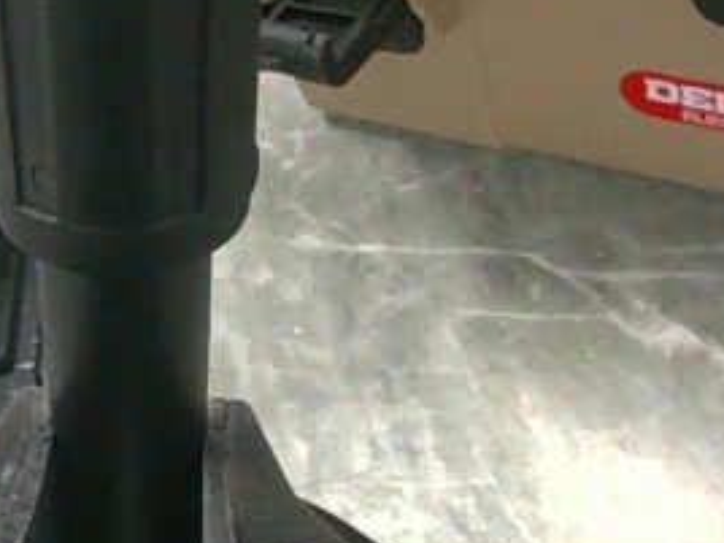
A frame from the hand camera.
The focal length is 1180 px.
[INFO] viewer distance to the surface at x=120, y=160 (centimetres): 8.9
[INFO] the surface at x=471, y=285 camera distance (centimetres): 49.6
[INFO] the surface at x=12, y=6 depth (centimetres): 8.1
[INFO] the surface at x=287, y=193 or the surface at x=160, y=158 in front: surface at x=160, y=158
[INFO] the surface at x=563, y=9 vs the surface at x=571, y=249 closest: surface at x=563, y=9
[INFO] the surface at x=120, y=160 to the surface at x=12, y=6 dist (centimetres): 1.4
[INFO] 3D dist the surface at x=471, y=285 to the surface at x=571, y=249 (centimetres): 4.2
